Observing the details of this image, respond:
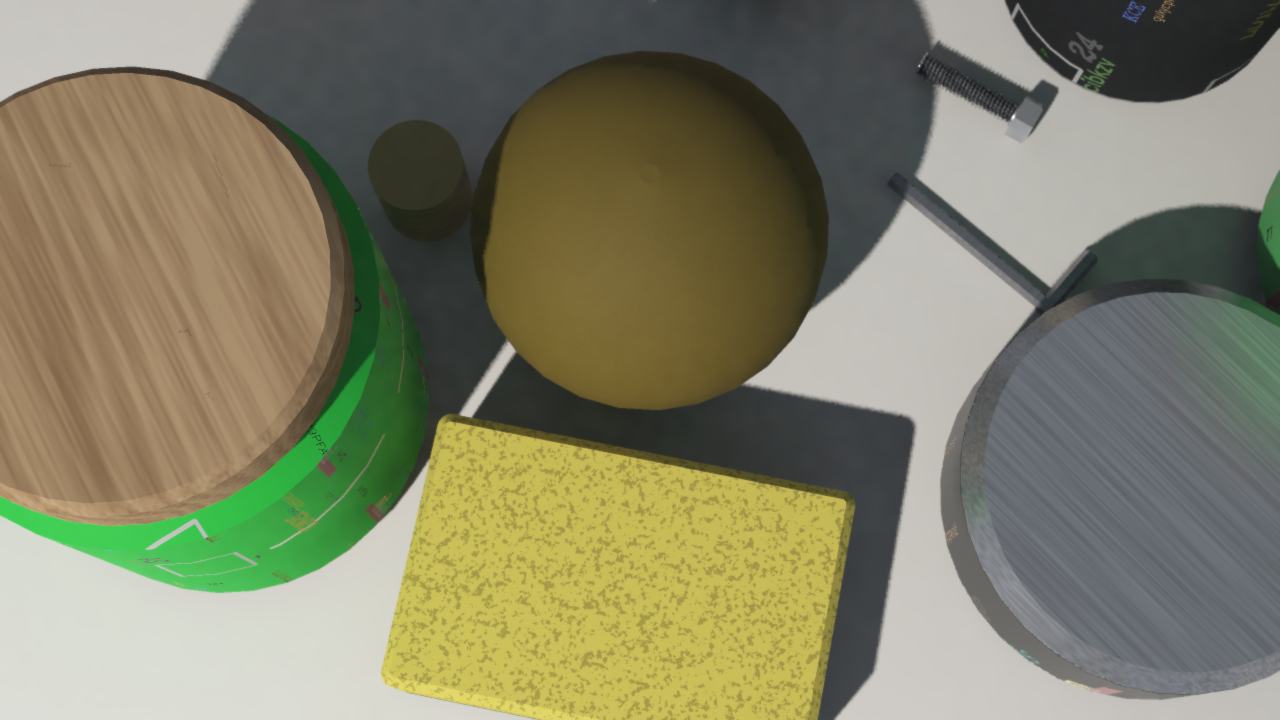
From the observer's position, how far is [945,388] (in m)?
0.400

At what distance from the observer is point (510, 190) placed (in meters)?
0.346

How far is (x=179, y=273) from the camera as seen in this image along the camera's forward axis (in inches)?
11.88

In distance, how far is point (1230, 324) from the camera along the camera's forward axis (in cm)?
36.7

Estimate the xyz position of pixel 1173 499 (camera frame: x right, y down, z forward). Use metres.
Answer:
(0.106, 0.028, 0.359)

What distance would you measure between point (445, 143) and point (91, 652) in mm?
134

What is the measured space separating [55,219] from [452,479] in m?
0.099

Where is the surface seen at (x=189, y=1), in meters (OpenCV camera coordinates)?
(-0.106, -0.084, 0.421)

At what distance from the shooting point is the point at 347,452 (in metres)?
0.328

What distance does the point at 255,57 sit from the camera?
418 millimetres

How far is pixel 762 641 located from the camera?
35.8 centimetres

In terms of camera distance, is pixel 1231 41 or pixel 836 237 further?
pixel 836 237

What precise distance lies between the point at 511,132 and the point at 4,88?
138 millimetres

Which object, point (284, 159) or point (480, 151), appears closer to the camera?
point (284, 159)

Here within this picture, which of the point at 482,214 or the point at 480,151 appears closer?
the point at 482,214

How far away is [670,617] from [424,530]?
0.053 m

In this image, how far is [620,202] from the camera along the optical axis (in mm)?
334
